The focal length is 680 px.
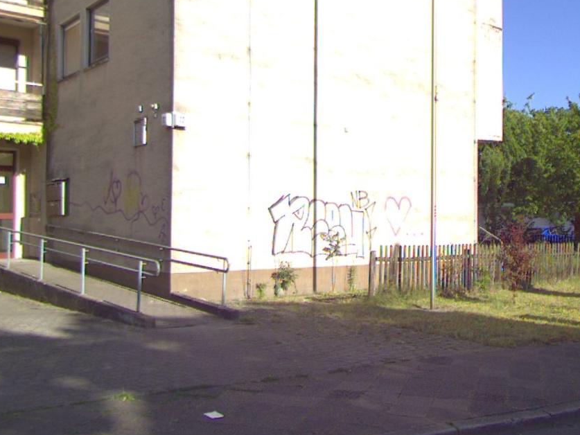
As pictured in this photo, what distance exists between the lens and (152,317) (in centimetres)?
1008

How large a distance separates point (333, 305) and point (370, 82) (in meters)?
5.70

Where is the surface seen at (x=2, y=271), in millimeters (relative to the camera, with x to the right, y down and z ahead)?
(-5712, 1029, 14250)

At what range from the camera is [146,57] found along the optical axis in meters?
12.7

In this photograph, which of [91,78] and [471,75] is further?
[471,75]

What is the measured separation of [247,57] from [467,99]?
259 inches

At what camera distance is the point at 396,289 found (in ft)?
38.8

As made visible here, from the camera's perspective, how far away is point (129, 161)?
13.2m

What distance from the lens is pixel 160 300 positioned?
448 inches

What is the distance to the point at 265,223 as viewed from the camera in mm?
13161

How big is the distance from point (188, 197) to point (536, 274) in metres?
7.70

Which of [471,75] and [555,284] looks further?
[471,75]

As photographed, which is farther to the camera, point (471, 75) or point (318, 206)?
point (471, 75)

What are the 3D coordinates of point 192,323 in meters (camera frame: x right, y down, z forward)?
(-1.33, 1.43, 9.68)

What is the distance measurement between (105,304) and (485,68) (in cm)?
1180

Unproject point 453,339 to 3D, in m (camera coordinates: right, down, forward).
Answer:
(2.02, 1.44, 8.25)

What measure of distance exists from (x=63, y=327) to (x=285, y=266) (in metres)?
4.71

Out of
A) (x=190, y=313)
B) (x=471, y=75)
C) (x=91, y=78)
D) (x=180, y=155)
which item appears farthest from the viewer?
(x=471, y=75)

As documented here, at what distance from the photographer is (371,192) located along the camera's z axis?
14838 millimetres

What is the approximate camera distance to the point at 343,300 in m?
11.6

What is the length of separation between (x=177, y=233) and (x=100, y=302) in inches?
79.4

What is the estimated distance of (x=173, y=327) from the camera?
9376mm

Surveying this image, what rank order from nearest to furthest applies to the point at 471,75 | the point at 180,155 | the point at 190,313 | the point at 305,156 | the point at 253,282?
the point at 190,313, the point at 180,155, the point at 253,282, the point at 305,156, the point at 471,75
